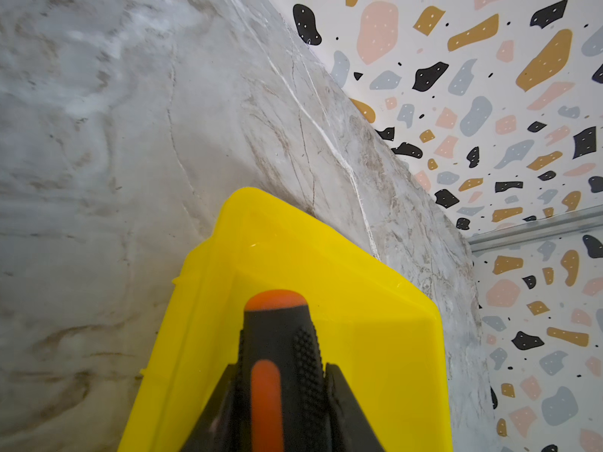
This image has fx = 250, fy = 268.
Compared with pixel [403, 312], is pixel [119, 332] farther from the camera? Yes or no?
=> No.
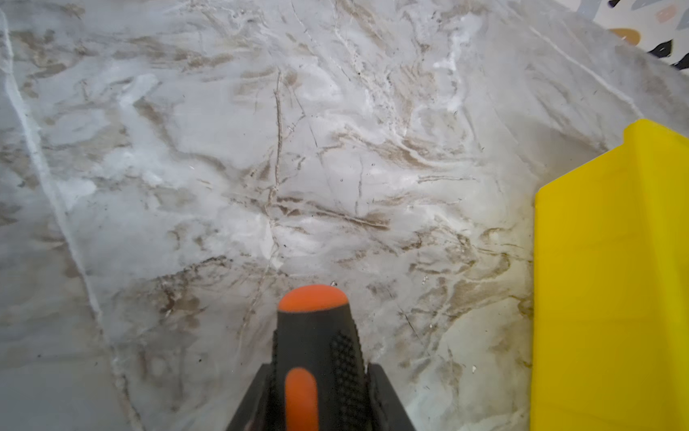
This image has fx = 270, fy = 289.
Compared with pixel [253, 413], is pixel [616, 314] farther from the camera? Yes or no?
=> Yes.
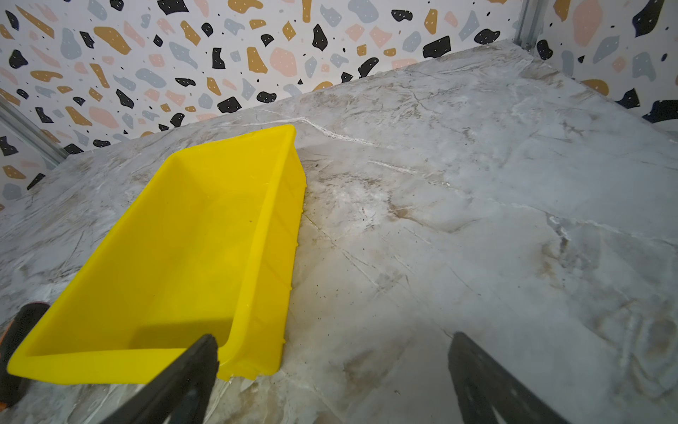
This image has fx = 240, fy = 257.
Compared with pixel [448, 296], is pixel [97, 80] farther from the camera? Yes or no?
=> Yes.
